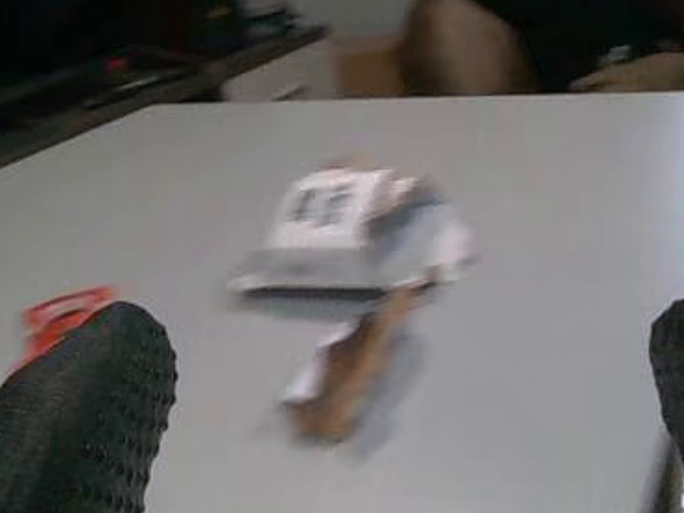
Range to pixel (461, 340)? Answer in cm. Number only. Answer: 34.6
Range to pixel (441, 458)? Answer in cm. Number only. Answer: 27.5
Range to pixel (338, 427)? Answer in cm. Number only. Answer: 29.1
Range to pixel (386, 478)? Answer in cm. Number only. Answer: 27.0
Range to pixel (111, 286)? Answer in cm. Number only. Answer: 46.3
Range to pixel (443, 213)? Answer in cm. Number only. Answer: 44.1
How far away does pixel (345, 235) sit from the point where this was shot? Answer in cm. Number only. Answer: 37.9
